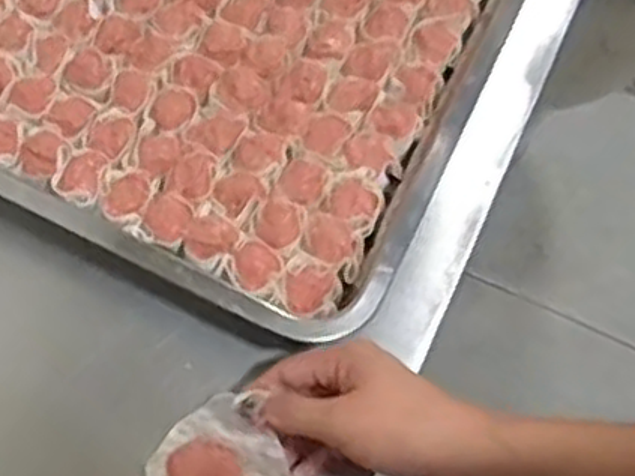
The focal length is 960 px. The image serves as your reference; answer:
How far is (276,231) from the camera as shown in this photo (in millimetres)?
535

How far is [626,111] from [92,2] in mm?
1187

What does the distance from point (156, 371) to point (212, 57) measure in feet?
0.621

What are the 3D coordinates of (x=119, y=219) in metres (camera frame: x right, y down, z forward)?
(-0.111, -0.010, 0.524)

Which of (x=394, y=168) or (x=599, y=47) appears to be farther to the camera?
(x=599, y=47)

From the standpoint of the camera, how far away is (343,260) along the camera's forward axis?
20.93 inches

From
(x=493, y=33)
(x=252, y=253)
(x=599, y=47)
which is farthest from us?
(x=599, y=47)

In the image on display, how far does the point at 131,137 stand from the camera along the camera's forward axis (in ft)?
1.785

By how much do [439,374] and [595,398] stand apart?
22.2 centimetres

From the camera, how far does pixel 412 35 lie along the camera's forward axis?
0.592 meters

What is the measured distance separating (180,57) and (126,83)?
0.037m

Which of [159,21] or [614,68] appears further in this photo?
[614,68]

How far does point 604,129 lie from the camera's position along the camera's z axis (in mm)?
1562

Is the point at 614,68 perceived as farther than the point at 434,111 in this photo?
Yes

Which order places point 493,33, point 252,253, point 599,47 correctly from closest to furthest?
point 252,253, point 493,33, point 599,47

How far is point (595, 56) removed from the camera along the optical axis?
5.233 ft

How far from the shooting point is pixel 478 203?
1.918 feet

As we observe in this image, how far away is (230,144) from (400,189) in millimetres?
100

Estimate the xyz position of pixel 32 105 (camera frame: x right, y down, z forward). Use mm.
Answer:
(-166, -77, 542)

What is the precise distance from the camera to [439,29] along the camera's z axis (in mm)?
593

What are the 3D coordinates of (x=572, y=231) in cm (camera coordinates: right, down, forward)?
(37.1, -0.9, 149.3)

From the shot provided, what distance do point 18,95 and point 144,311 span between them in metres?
0.147

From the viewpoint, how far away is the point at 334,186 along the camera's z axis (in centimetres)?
55.1
